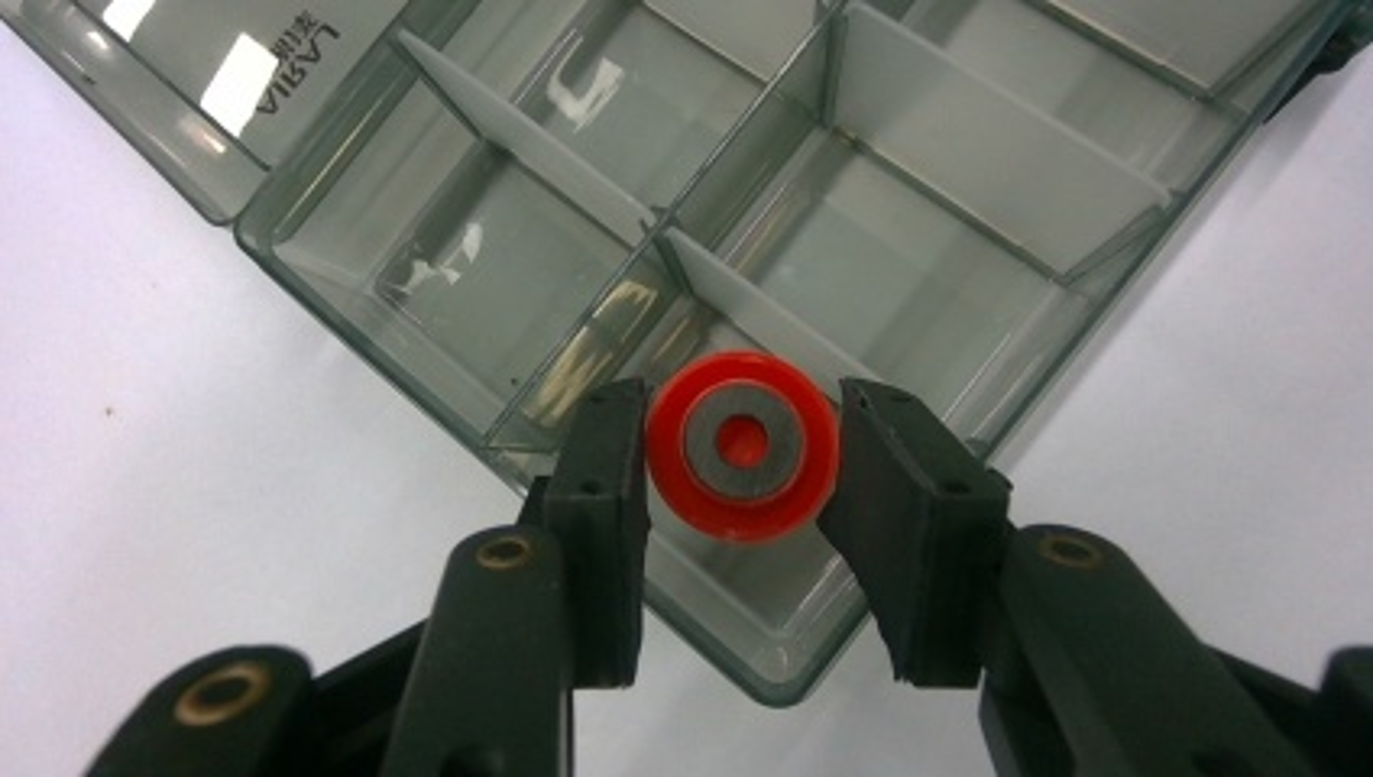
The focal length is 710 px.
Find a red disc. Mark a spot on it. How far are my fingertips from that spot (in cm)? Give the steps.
Where the fingertips would meet: at (746, 436), depth ≈ 11.4 cm
Red disc: at (746, 519), depth ≈ 9.5 cm
Ahead = object depth − fingertip depth = 9.5 − 11.4 = -1.9 cm
Right of the fingertips ≈ -0.2 cm
Down from the fingertips ≈ 1.0 cm
Straight-line distance = √(ahead² + right² + down²) = √((-1.9)² + (-0.2)² + 1.0²) = 2.2 cm
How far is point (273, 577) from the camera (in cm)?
16.4
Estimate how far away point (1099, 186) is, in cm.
11.2
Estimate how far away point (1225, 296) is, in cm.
14.2
